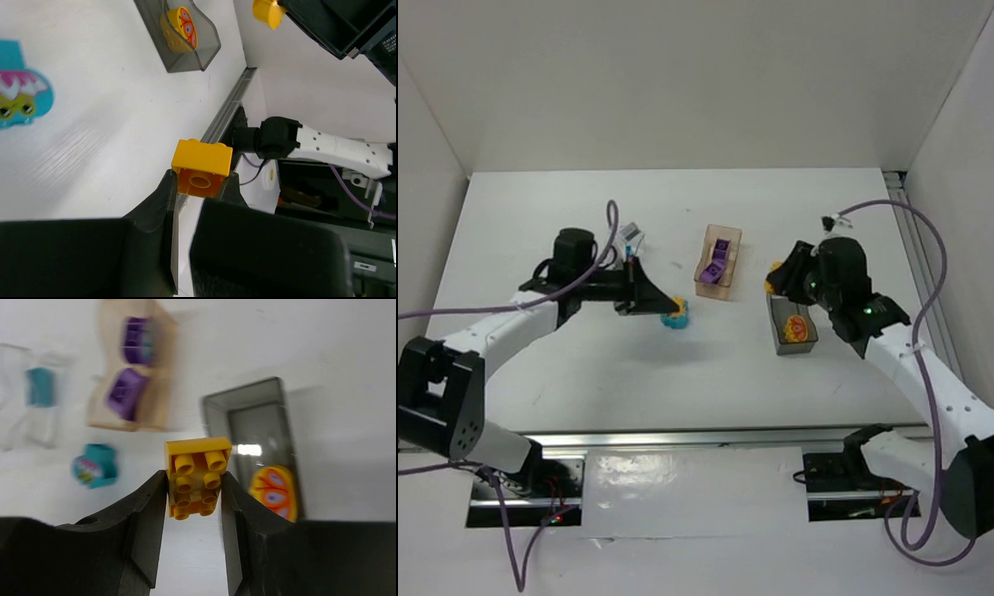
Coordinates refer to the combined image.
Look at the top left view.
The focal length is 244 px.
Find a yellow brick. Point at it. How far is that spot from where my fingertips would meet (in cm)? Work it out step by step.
Where the fingertips would meet: pixel (188, 177), depth: about 14.9 cm
Yellow brick: pixel (201, 158), depth: about 13.3 cm
Forward = object depth - fingertip depth = 13.3 - 14.9 = -1.6 cm
Right of the fingertips: about 0.8 cm
Down from the fingertips: about -1.2 cm
Straight-line distance = sqrt(forward^2 + right^2 + down^2) = sqrt((-1.6)^2 + 0.8^2 + (-1.2)^2) = 2.2 cm
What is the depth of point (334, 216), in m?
3.365
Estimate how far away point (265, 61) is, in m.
0.722
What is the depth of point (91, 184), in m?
0.271
